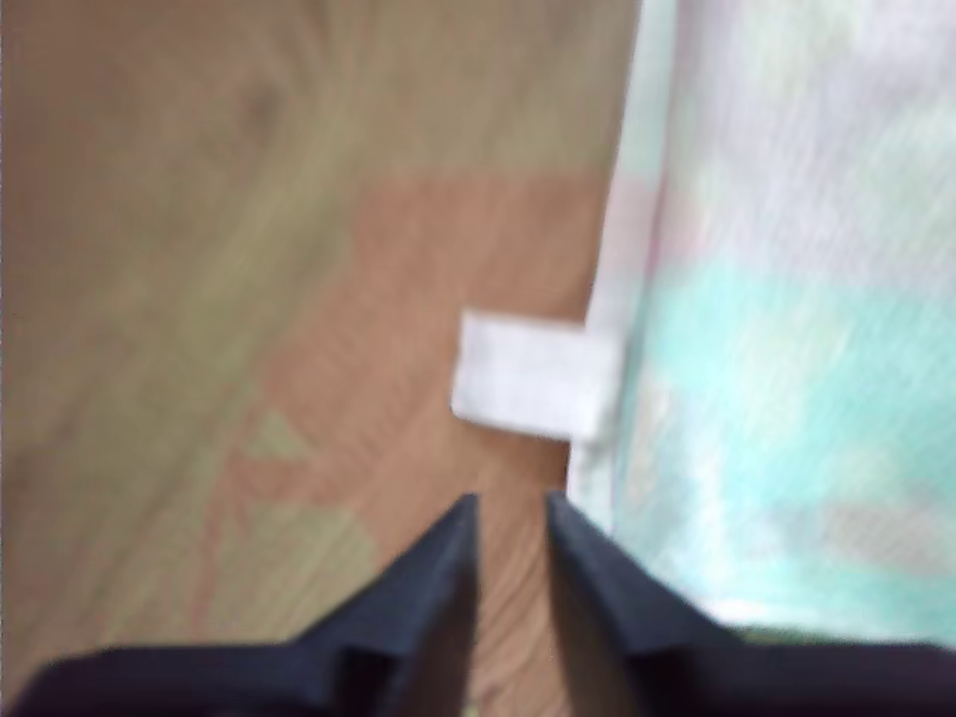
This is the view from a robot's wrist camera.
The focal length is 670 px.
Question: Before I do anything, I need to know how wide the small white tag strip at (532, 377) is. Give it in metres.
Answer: Looks like 0.033 metres.

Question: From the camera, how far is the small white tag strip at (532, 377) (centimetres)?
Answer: Somewhere near 19.3 centimetres.

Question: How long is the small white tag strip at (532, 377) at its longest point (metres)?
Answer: Best guess, 0.048 metres.

